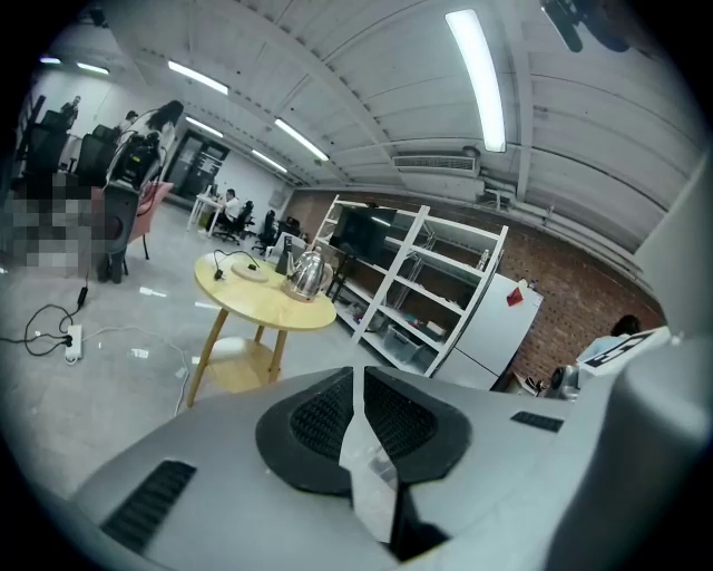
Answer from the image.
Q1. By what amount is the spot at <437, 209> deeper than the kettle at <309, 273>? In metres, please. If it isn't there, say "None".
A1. 1.89

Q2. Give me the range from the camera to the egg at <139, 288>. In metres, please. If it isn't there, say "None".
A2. None

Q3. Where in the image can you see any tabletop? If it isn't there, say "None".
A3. <269, 305>

